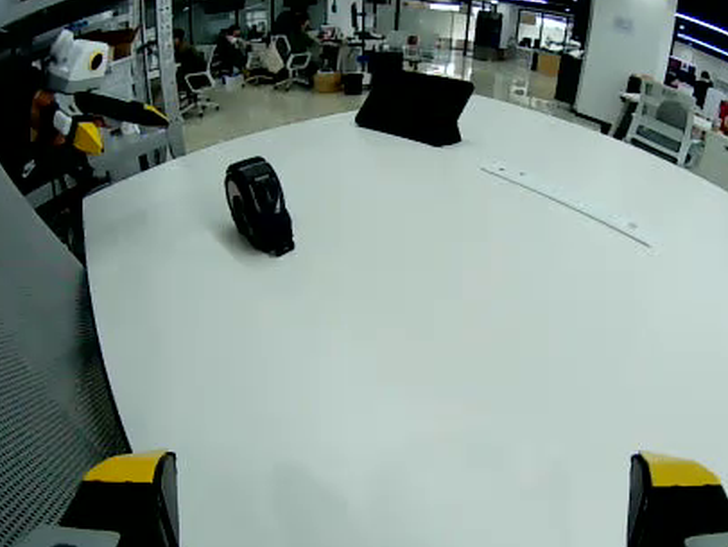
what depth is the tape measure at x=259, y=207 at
36.8 cm

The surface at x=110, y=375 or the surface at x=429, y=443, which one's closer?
the surface at x=429, y=443

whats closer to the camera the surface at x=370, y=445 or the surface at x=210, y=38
the surface at x=370, y=445

